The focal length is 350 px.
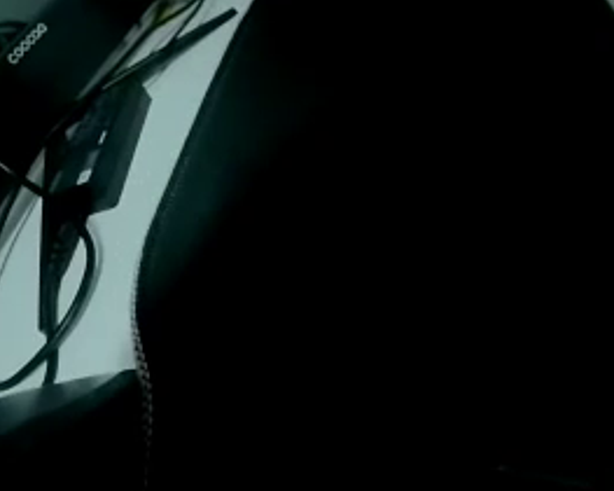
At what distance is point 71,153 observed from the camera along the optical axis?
21.7cm

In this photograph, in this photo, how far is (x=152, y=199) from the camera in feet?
0.67

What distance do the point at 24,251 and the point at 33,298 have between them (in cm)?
5.6

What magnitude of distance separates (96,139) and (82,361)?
0.16 m

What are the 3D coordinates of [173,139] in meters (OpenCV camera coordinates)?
(-0.091, -0.076, 0.232)

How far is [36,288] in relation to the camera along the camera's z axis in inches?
7.47

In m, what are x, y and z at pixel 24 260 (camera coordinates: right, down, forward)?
(-0.208, 0.017, 0.208)

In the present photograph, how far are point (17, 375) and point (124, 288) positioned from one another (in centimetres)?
8.7

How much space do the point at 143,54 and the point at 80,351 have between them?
1.042ft

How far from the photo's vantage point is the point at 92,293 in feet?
0.58

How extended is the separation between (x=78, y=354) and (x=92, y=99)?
23.5 cm

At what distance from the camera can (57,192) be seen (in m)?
0.19

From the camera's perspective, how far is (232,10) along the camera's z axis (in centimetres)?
30.2

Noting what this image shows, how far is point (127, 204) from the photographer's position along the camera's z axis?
0.690 ft

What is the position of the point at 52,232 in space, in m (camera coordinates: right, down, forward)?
(-0.166, -0.006, 0.192)

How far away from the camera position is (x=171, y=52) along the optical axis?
0.29m

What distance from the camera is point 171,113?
0.25 metres
